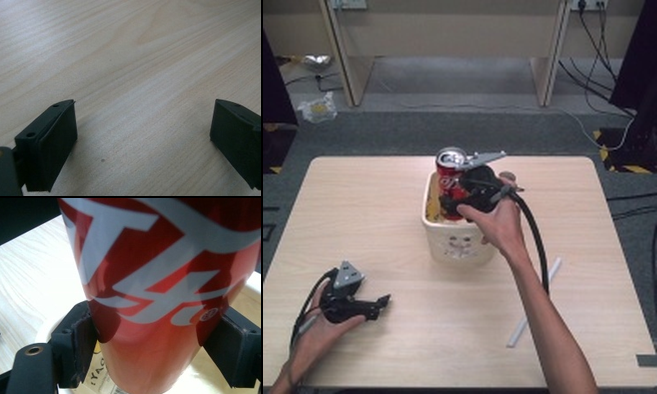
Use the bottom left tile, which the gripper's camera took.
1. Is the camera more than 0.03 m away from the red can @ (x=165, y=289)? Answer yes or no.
Yes.
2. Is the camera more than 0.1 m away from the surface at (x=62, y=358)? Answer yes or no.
No.
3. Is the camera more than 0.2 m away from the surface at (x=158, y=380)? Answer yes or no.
No.
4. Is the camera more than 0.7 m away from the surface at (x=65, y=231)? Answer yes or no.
No.
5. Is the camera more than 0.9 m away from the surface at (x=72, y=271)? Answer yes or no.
No.
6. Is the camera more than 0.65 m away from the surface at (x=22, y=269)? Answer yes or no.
No.
